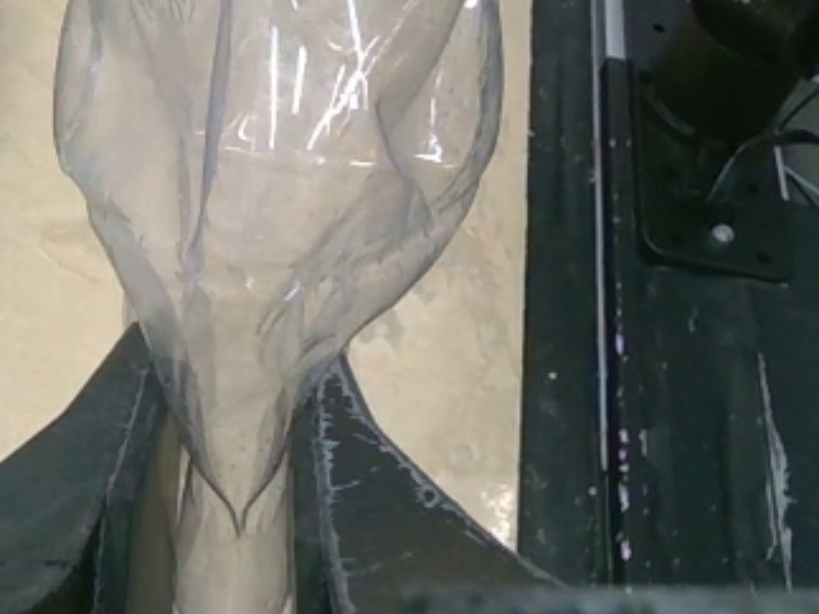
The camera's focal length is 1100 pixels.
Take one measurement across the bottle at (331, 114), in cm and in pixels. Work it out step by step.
Actual size: about 5.1 cm
Opposite edges: (57, 114), (498, 114)
Size in pixels = 498 - 57 = 441 px
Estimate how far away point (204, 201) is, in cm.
11.1
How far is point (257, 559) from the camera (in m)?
0.12
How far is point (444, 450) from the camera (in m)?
0.42
